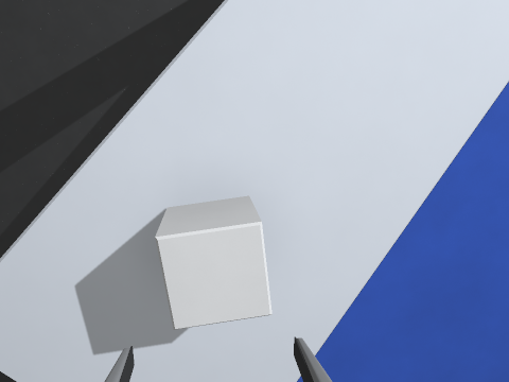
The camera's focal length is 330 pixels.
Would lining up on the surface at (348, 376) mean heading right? Yes
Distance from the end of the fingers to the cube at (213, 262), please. That's about 5.4 cm.
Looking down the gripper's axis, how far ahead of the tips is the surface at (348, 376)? That'd be 11.0 cm.
